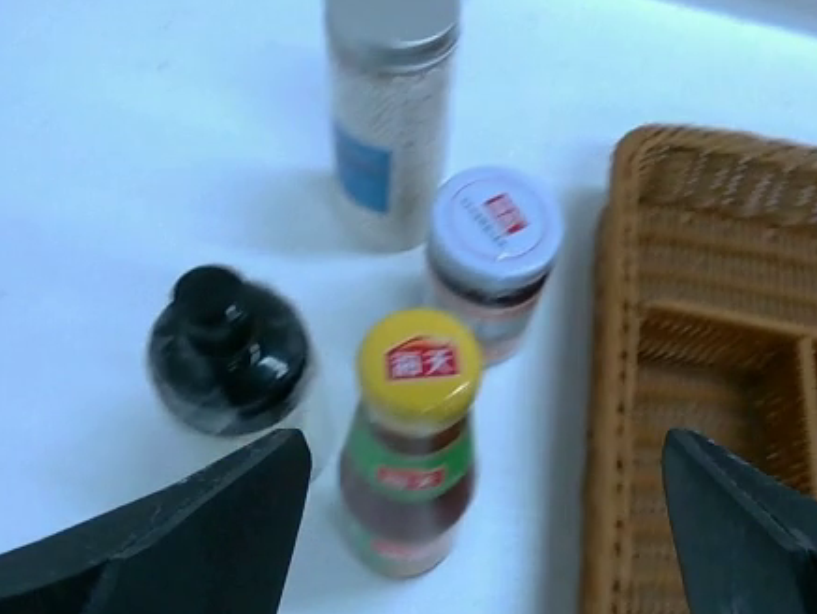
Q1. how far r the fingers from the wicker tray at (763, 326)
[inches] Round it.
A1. 10 inches

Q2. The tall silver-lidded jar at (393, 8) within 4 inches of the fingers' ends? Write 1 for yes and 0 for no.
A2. 0

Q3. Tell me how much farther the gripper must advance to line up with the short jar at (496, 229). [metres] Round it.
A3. 0.17 metres

